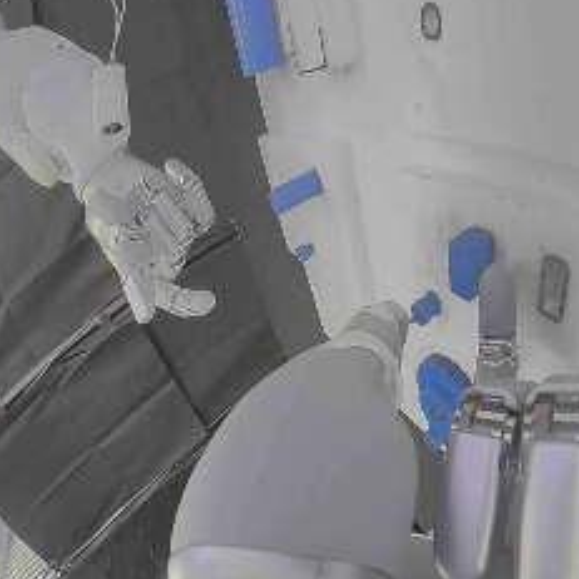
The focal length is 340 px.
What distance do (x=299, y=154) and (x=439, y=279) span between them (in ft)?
0.48

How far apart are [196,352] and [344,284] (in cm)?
104.6

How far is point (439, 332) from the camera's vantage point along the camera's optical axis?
20.3cm

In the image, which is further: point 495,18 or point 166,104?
point 166,104

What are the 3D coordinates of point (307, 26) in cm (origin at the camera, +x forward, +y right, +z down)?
(18.1, 0.2, -12.1)

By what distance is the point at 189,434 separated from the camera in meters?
1.26

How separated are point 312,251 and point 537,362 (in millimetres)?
218

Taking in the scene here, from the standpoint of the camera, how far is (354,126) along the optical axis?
20.9 cm

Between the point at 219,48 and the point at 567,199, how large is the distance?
1.504ft

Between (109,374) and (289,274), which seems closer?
(289,274)

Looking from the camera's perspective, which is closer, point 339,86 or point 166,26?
point 339,86

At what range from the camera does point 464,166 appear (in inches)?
5.37

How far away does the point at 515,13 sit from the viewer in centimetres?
8.2

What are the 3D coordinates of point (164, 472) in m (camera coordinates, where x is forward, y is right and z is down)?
(1.216, -0.503, 0.519)

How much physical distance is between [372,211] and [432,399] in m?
0.11

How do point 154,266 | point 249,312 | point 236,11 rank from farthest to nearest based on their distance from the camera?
point 249,312 → point 154,266 → point 236,11

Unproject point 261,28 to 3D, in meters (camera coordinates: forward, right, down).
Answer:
(0.242, -0.031, -0.156)

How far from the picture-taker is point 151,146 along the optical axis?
1.01 meters

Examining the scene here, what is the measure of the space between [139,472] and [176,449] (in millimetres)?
163

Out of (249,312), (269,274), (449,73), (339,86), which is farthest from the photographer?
(249,312)

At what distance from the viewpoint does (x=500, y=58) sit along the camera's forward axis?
3.71 inches

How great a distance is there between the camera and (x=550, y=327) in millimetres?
110

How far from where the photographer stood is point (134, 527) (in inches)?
40.94
